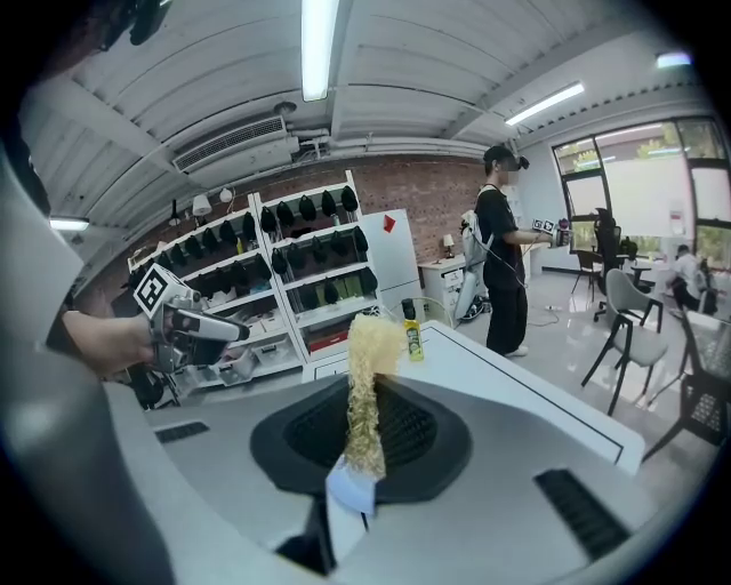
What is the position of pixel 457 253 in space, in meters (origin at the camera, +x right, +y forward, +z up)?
(1.637, 2.793, 0.643)

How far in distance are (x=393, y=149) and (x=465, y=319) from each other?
2.560 meters

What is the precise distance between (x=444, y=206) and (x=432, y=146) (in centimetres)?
98.7

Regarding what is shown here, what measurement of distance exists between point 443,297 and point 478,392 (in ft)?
6.607

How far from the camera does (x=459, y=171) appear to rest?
257.7cm

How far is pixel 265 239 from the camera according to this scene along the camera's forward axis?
153.0 centimetres

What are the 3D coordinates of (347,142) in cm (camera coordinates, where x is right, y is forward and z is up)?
(-21.8, 179.5, 188.0)

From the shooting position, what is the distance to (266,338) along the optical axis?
5.859 feet

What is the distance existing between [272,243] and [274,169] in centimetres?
118.9

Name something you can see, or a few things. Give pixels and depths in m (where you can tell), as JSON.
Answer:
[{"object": "bottle", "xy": [410, 339]}, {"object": "person", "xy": [503, 247]}, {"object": "sponge", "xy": [367, 384], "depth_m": 0.093}]

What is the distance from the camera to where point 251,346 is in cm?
171.1

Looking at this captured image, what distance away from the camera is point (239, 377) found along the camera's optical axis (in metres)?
1.540

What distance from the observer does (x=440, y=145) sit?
6.946 feet

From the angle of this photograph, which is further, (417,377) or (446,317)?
(446,317)

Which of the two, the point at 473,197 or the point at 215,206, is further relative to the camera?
the point at 473,197

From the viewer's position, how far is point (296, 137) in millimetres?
1494

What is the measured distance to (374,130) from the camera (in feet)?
6.723

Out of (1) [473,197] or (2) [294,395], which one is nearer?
(2) [294,395]
